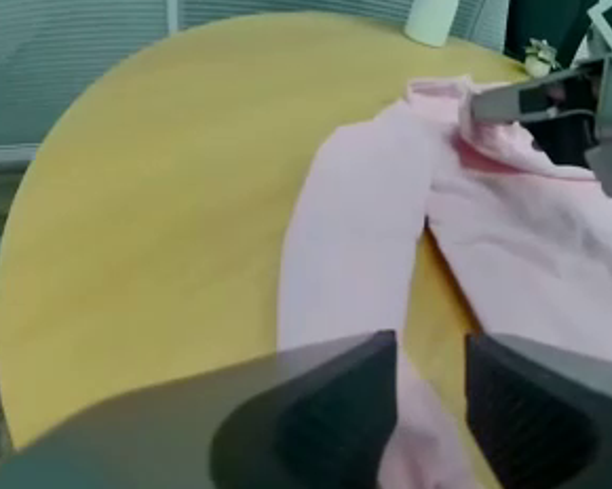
the spot at pixel (435, 287) depth value:
8.0 inches
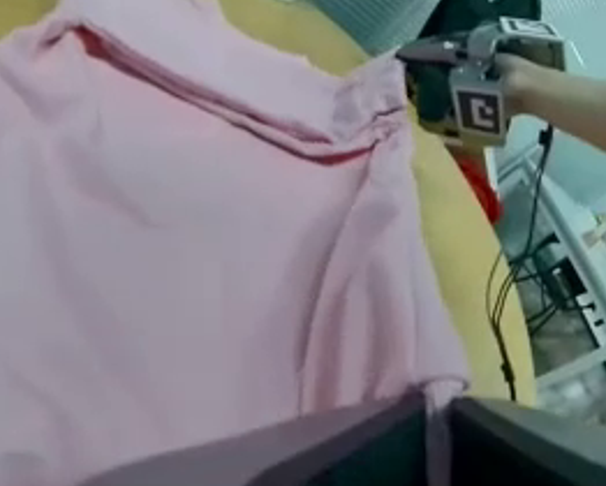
the spot at pixel (588, 244) depth value:
45.6 inches
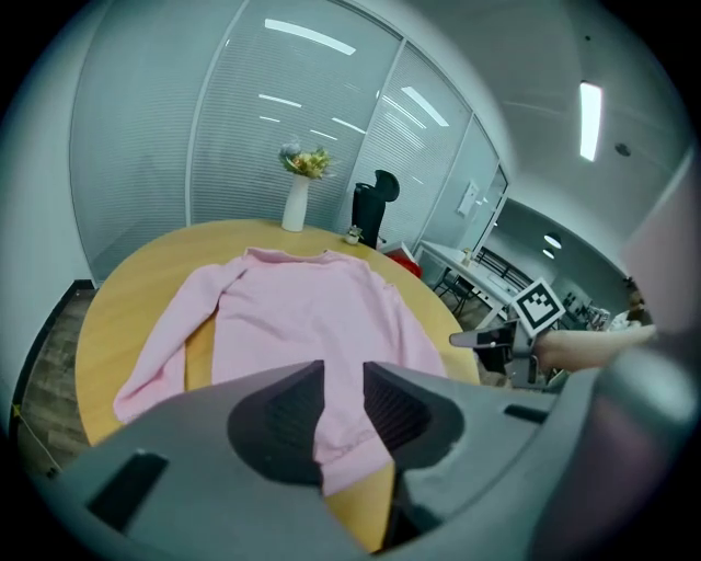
the spot at pixel (314, 355) depth value:
9.6 inches
